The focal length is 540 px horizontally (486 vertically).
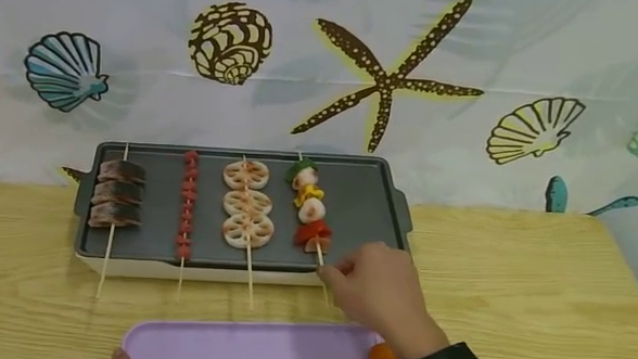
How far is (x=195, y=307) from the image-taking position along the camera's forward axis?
57.4 cm

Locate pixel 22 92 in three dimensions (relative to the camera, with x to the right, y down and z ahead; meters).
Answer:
(-0.320, -0.109, 0.565)

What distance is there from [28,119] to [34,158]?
0.070 metres

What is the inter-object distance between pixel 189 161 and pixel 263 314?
219 millimetres

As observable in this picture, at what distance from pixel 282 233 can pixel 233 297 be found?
98mm

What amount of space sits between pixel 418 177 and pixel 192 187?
29.8cm

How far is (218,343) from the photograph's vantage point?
1.823 feet

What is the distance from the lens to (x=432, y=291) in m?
0.674

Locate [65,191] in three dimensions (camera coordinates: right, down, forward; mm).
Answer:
(-326, 13, 668)

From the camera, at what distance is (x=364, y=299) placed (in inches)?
18.76

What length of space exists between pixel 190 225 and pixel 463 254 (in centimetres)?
35.2

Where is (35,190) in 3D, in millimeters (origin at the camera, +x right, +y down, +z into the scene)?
(-364, 10, 660)

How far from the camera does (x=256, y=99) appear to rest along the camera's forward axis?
0.623 metres

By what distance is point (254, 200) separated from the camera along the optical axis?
61.7 centimetres

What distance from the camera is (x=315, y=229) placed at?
1.941ft

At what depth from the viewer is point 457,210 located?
0.783 m

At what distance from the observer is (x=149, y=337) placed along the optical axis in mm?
537
